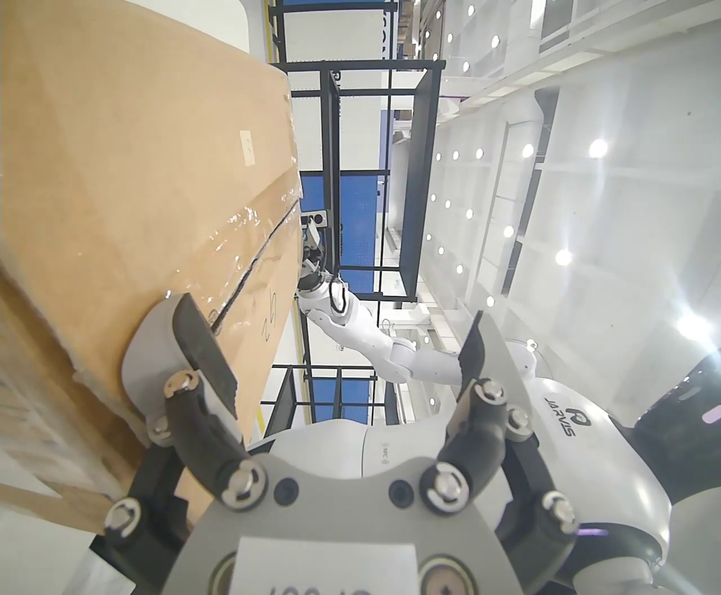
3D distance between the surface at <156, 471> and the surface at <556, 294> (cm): 541.4
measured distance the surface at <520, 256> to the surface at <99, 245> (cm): 584.2
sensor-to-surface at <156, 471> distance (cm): 7.1
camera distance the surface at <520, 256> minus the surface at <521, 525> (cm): 477.6
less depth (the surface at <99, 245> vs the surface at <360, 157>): surface at <99, 245>
